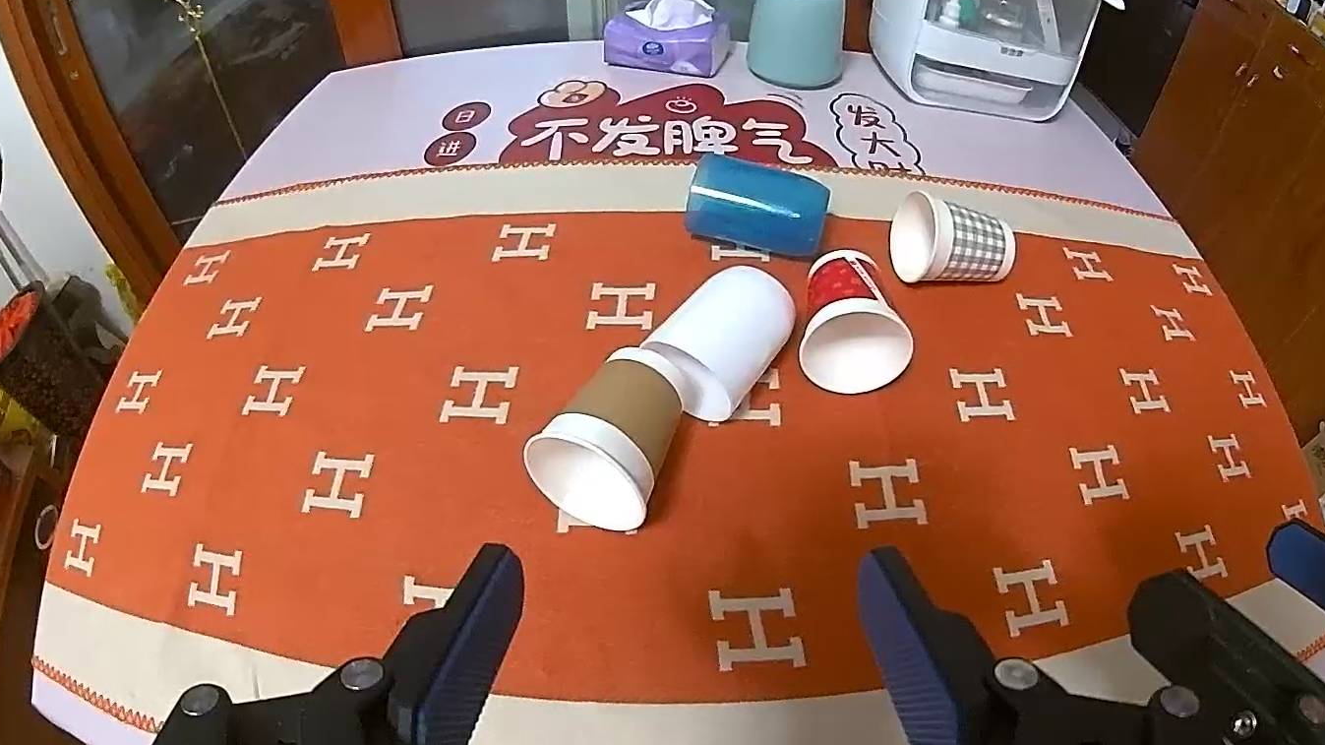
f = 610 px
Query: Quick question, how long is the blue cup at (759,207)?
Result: Around 10.4 cm.
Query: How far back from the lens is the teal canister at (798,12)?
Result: Around 57.9 cm.
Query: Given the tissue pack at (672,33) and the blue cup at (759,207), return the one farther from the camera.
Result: The tissue pack.
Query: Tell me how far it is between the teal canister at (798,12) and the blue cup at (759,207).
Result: Around 32.3 cm.
